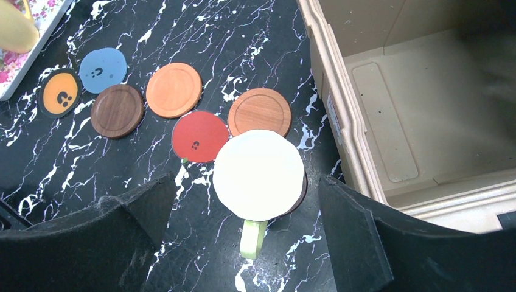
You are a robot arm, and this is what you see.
distance from camera to the orange-brown coaster at column 174, row 86 (centimetres): 40.2
distance from camera to the red round coaster at column 201, row 134 (centimetres): 38.2
left or right the orange-brown coaster at column 174, row 86: left
the red round coaster at column 201, row 134 sideways correction (centimetres; count left as positive): 7.2
